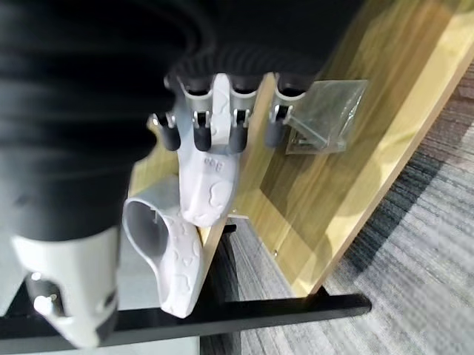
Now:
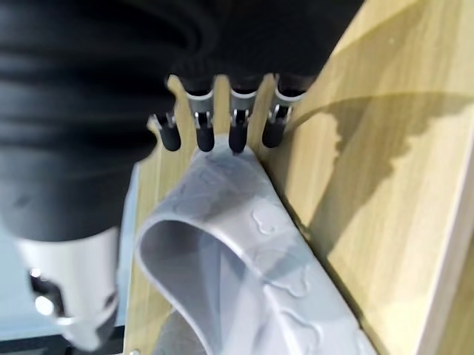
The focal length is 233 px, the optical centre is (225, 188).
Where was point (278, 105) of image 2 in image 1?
on the gripper
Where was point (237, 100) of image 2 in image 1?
on the gripper
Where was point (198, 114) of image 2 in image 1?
on the gripper
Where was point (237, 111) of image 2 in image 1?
on the gripper
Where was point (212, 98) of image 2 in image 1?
on the gripper
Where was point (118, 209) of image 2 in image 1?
on the gripper
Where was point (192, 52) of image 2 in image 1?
on the gripper
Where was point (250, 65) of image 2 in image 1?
on the gripper
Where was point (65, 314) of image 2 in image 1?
on the gripper
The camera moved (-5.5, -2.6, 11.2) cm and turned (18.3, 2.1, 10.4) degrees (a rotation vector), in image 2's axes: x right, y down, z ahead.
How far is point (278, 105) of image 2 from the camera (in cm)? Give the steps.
In image 1: it moves with the camera, so can't triangulate
Depth ≈ 11.2 cm
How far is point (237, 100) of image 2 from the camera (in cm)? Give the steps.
In image 1: it moves with the camera, so can't triangulate
Depth ≈ 11.9 cm
